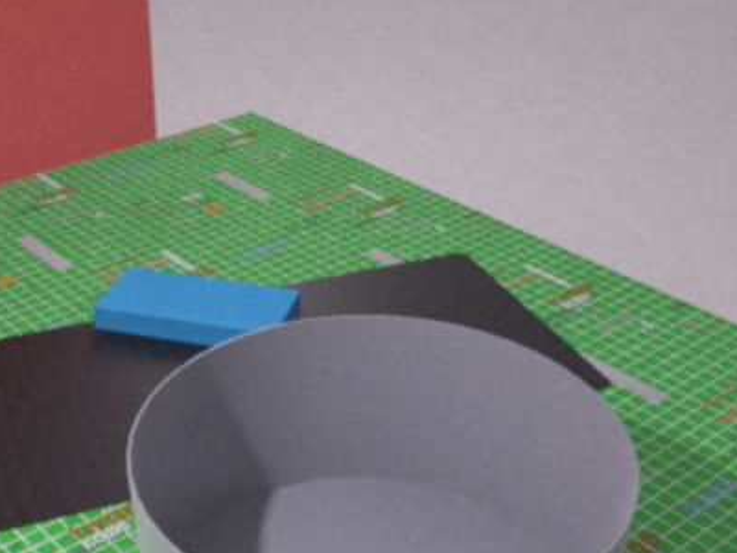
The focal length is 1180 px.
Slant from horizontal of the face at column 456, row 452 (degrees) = 87
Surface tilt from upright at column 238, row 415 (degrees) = 3
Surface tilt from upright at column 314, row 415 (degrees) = 3
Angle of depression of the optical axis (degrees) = 28
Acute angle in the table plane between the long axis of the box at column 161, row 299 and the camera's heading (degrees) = 78
